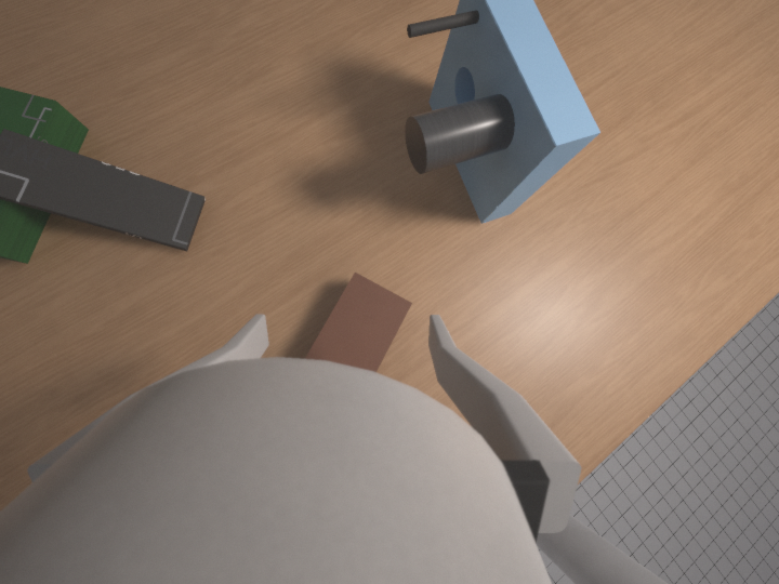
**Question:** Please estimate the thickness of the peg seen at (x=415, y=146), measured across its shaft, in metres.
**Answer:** 0.031 m

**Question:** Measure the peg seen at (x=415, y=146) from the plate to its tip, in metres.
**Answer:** 0.055 m

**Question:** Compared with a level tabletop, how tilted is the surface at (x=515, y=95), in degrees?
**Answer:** 90°

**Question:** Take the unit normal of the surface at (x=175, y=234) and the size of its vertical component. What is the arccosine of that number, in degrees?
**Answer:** 17°

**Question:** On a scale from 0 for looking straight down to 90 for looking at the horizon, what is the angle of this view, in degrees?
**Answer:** 13°

